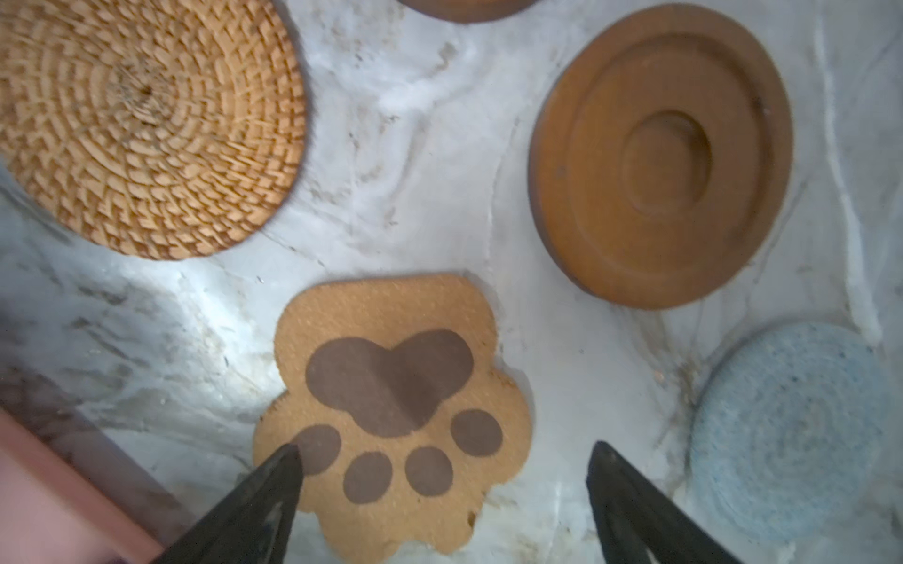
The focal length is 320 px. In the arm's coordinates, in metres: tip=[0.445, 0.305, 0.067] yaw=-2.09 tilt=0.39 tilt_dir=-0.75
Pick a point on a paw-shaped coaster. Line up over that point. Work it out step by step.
Paw-shaped coaster: pixel (406, 421)
Spot straight below the gripper: (437, 399)
Error right in the picture: about -0.013 m
Error up in the picture: about -0.010 m
Picture right, in the arm's axes = (cos(yaw), sin(yaw)) = (cos(-2.09), sin(-2.09)) = (-0.496, -0.868)
Picture up, in the arm's axes = (-sin(yaw), cos(yaw)) = (0.868, -0.496)
Move = error right * picture right + error up * picture up = -0.013 * (-0.496, -0.868) + (-0.010) * (0.868, -0.496) = (-0.002, 0.016) m
Target = tip + move = (0.445, 0.305) + (-0.002, 0.016) = (0.443, 0.321) m
Distance to move = sqrt((-0.002)^2 + 0.016^2) = 0.016 m
Lined up already (within 0.02 m)? 0.016 < 0.02, so yes
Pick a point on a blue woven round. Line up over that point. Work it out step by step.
Blue woven round: pixel (791, 414)
Spot straight below the gripper: (437, 399)
Error right in the picture: about 0.171 m
Error up in the picture: about -0.013 m
Picture right, in the arm's axes = (cos(yaw), sin(yaw)) = (cos(-2.09), sin(-2.09)) = (-0.496, -0.868)
Picture up, in the arm's axes = (-sin(yaw), cos(yaw)) = (0.868, -0.496)
Move = error right * picture right + error up * picture up = 0.171 * (-0.496, -0.868) + (-0.013) * (0.868, -0.496) = (-0.096, -0.142) m
Target = tip + move = (0.445, 0.305) + (-0.096, -0.142) = (0.349, 0.163) m
Distance to move = sqrt((-0.096)^2 + (-0.142)^2) = 0.171 m
Lined up already (within 0.02 m)? 0.171 >= 0.02, so no
